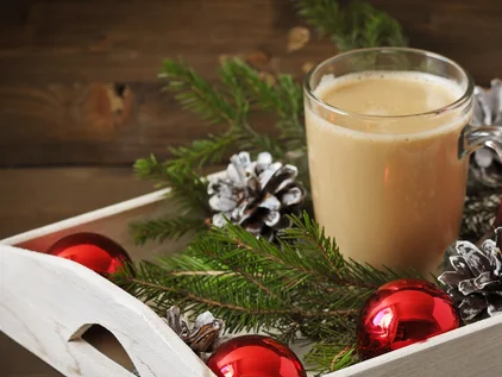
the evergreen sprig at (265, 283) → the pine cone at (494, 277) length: 112 mm
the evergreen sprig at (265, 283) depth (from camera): 751 mm
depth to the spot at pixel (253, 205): 818 mm
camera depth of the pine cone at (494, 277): 742 mm
